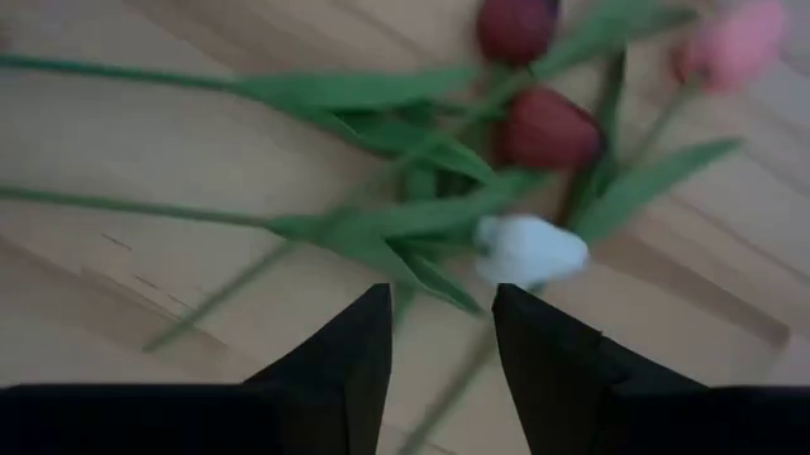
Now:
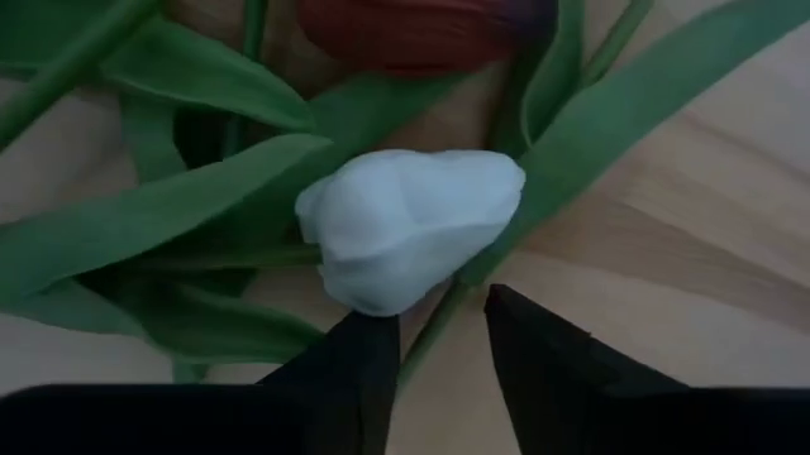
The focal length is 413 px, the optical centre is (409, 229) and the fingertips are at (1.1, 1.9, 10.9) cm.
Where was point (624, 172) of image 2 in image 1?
[639, 219]
